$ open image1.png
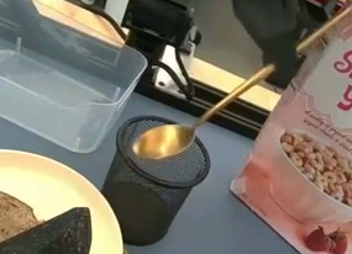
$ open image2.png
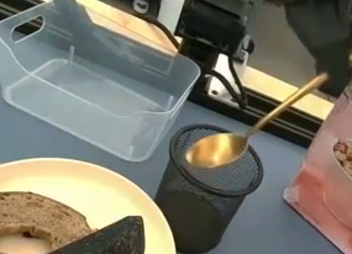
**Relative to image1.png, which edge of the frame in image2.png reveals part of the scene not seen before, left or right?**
Left.

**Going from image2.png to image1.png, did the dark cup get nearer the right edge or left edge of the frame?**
Left edge.

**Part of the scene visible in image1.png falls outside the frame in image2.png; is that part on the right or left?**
Right.

